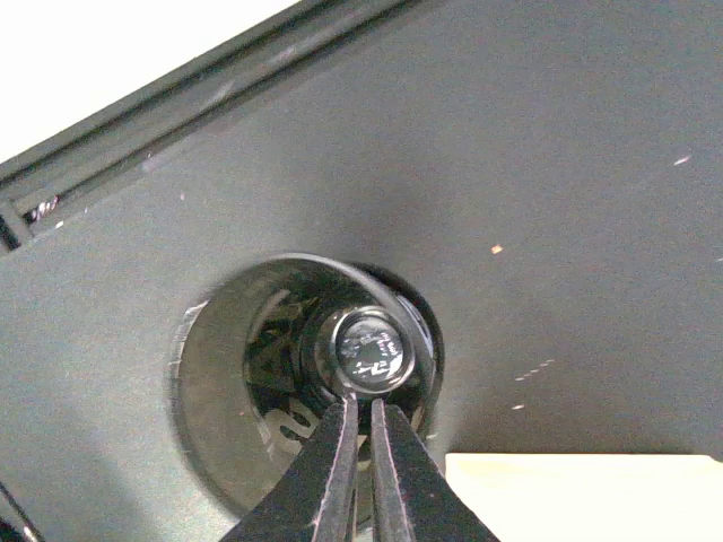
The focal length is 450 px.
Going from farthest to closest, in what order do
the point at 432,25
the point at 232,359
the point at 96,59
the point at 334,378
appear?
the point at 432,25 → the point at 96,59 → the point at 334,378 → the point at 232,359

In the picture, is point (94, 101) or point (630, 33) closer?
point (94, 101)

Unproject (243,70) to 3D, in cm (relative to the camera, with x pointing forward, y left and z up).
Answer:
(29.7, 8.0, 13.7)

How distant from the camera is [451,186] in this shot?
0.31 metres

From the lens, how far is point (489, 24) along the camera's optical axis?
317 mm

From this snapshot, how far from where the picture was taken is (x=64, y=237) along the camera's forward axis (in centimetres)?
27.8

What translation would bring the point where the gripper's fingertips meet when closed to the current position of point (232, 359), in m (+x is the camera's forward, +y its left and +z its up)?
(0.086, 0.054, -0.002)

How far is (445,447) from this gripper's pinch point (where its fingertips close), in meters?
0.25

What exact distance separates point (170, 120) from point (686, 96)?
15.13 inches

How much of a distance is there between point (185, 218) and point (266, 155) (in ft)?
0.22

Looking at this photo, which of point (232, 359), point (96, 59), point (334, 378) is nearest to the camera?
point (232, 359)

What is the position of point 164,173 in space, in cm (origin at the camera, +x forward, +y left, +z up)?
(28.6, 12.9, 6.6)

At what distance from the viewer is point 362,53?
0.30 metres

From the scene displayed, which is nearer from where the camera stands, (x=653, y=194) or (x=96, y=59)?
(x=96, y=59)

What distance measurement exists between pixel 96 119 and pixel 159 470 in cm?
23.3

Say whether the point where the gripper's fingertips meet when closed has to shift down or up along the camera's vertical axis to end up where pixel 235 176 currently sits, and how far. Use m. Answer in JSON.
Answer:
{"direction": "up", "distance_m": 0.098}

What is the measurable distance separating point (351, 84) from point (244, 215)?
0.379 feet

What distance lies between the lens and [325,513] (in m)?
0.06

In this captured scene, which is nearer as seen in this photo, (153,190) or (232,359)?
(232,359)

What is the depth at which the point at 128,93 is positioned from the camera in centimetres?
28.6

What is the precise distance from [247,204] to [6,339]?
0.17 metres

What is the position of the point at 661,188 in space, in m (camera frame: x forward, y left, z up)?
(0.339, -0.231, 0.067)

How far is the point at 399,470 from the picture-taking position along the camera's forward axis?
0.06 meters

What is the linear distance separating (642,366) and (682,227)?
11.3 centimetres

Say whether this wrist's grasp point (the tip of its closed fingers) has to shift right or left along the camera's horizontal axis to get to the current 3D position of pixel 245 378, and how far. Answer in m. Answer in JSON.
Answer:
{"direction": "left", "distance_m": 0.050}

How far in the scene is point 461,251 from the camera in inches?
12.41

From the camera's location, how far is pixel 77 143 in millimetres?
284
